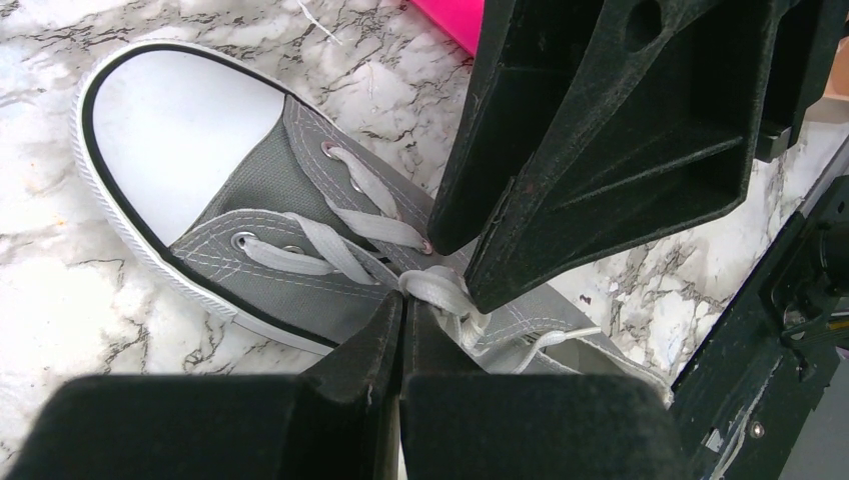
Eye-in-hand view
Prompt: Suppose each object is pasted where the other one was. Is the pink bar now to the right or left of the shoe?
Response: Left

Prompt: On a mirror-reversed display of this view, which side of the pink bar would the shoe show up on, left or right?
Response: Right

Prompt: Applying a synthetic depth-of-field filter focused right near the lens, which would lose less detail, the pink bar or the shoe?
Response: The shoe

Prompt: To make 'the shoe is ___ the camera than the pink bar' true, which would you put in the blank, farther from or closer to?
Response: Closer to

